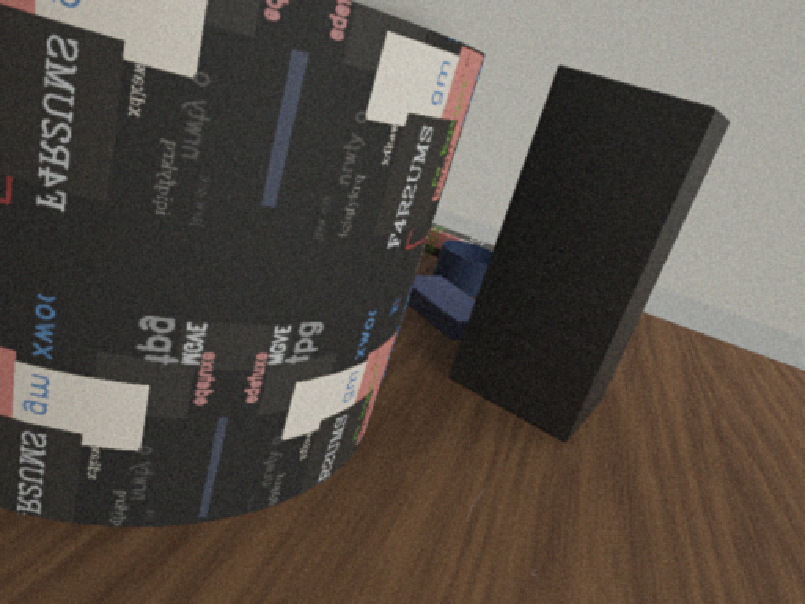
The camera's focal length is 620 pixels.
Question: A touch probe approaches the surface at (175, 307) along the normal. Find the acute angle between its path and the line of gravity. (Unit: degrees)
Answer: 90

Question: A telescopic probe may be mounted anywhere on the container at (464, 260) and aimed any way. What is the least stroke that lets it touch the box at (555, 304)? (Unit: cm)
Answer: 7.8

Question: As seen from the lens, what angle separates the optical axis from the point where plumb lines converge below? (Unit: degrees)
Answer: 69

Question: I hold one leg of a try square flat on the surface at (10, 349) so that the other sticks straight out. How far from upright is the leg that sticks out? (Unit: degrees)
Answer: 90

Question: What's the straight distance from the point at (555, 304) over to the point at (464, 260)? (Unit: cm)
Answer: 15.0

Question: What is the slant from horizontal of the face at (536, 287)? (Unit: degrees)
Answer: 90

